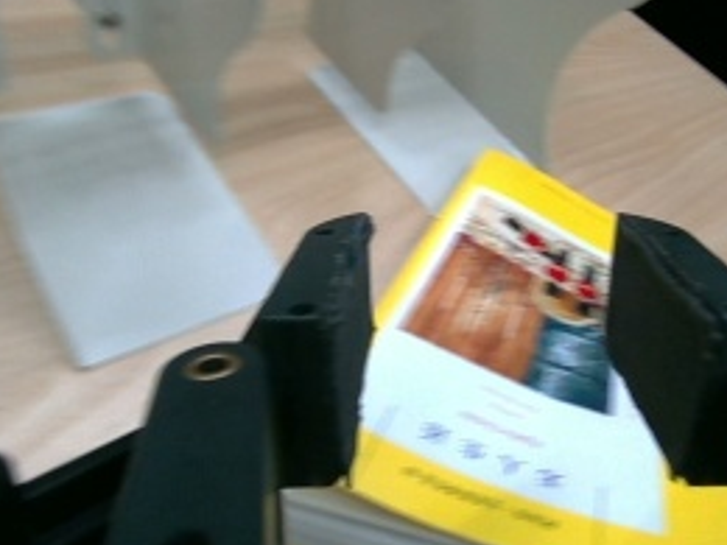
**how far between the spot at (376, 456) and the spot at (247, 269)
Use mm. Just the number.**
110

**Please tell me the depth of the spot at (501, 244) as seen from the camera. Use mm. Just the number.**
268

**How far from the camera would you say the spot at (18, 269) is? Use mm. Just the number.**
247

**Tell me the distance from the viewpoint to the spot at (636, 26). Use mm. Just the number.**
514

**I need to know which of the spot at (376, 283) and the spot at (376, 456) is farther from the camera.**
spot at (376, 283)

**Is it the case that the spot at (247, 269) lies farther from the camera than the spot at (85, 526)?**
Yes

